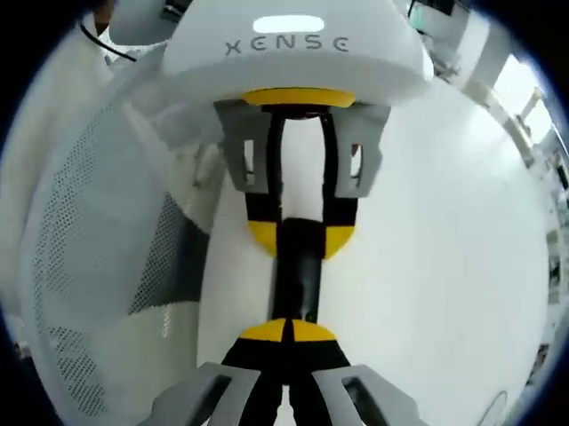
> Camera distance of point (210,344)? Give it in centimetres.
14.7 cm.
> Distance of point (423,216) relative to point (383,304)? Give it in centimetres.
11.5 cm.
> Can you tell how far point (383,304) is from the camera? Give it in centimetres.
15.5 cm.
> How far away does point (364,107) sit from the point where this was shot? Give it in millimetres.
75 mm.
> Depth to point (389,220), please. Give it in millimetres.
181 mm.
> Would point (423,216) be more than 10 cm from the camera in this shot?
Yes.
